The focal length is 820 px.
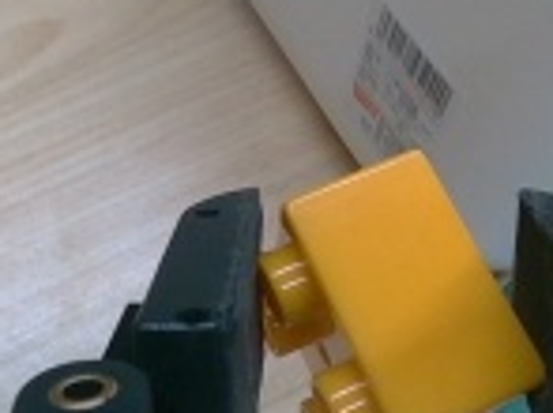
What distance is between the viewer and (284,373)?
0.190m

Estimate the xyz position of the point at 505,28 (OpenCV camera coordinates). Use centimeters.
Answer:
(3.9, -3.0, 13.7)

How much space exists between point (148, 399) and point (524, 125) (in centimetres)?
10.2

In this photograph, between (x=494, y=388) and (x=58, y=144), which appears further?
(x=58, y=144)

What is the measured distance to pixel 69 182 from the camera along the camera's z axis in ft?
0.673

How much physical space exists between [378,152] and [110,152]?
0.069 m

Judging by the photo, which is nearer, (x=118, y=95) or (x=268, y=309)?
(x=268, y=309)

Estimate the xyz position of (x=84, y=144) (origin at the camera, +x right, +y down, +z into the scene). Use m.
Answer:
(-0.049, -0.016, 0.211)

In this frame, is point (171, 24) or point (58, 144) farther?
point (171, 24)

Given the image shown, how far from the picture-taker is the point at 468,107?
0.509 ft

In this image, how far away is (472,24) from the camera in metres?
0.144

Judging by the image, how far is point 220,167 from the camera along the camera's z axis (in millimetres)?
215

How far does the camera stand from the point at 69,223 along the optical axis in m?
0.200

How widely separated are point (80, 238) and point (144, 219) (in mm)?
16

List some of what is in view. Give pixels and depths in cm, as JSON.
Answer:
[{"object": "yellow-orange brick", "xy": [408, 309], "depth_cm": 9.1}]

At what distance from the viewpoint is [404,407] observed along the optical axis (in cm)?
8.8

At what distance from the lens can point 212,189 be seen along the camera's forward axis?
21.1 cm
